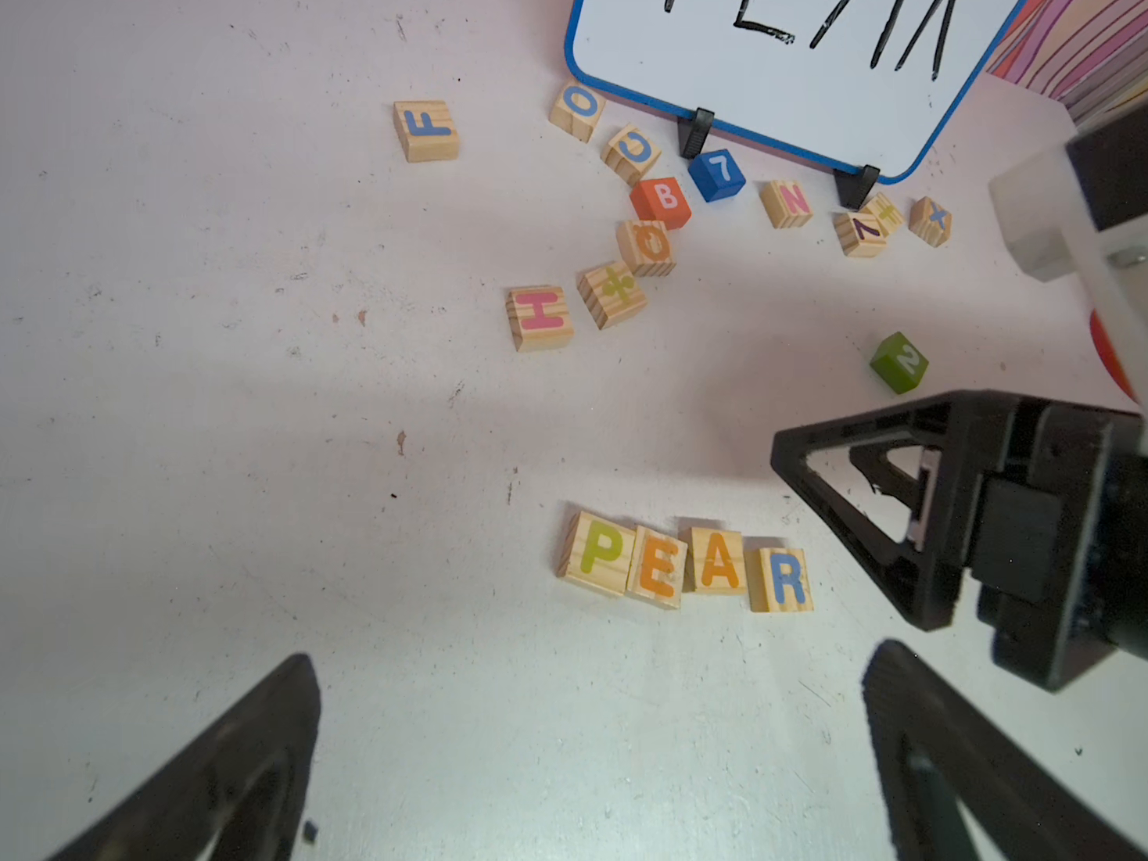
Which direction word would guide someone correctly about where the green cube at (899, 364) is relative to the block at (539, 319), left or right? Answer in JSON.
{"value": "right"}

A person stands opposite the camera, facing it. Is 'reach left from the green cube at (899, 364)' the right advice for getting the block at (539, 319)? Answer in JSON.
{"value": "no"}

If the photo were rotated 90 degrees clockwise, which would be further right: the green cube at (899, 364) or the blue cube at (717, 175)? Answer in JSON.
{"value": "the blue cube"}

